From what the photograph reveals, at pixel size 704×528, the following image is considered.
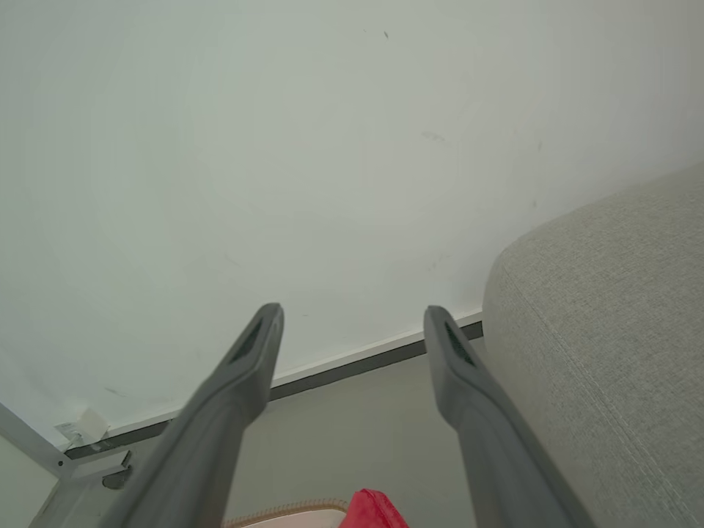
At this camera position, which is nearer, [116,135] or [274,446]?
[116,135]

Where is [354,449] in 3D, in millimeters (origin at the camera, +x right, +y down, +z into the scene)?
(3, 359, 663)

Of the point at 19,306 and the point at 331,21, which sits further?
the point at 19,306

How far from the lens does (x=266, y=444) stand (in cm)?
76.2

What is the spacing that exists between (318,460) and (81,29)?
0.81 m

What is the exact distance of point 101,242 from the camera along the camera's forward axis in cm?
68.9

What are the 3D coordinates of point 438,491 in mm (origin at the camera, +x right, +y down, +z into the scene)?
(136, 361, 534)

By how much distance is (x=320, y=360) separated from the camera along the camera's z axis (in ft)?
2.68

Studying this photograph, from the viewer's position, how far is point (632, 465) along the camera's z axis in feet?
0.65

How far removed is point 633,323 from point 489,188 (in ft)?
1.37

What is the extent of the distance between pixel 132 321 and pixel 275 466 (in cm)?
43.8

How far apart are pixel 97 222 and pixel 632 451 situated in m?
0.82

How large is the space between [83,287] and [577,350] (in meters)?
0.87

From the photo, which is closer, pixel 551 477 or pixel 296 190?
pixel 551 477

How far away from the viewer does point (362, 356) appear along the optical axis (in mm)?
790

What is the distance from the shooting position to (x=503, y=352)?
0.38m

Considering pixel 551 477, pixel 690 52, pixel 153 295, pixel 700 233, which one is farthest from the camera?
pixel 153 295

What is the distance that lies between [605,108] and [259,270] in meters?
0.66

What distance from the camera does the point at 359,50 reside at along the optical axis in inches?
21.43

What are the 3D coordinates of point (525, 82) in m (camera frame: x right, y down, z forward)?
(0.262, -0.276, 0.557)

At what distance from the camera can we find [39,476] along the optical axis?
0.76 metres

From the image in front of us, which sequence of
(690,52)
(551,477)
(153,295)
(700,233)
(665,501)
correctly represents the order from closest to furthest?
(551,477), (665,501), (700,233), (690,52), (153,295)

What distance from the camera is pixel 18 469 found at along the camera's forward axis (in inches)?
28.69
